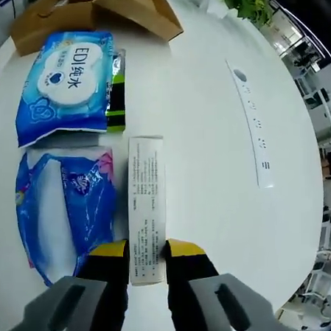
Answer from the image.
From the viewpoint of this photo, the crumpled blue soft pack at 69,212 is 10.0 centimetres away.
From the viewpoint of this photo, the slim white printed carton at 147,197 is 11.4 centimetres away.
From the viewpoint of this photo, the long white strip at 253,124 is 23.6 centimetres away.
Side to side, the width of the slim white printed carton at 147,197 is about 2.7 centimetres.
